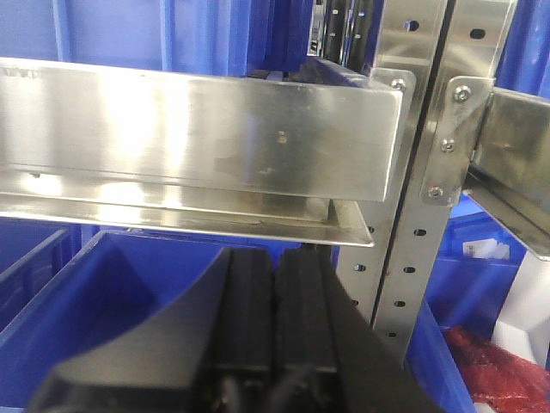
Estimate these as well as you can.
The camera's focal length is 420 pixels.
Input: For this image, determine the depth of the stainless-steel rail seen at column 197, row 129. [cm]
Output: 25.2 centimeters
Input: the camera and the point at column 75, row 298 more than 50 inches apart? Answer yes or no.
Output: no
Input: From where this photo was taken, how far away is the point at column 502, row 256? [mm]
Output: 930 millimeters
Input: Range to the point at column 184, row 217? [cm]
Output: 28.0 centimeters
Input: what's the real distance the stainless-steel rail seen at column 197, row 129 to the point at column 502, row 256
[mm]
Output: 903 millimeters
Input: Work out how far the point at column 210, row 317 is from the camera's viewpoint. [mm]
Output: 82 millimeters
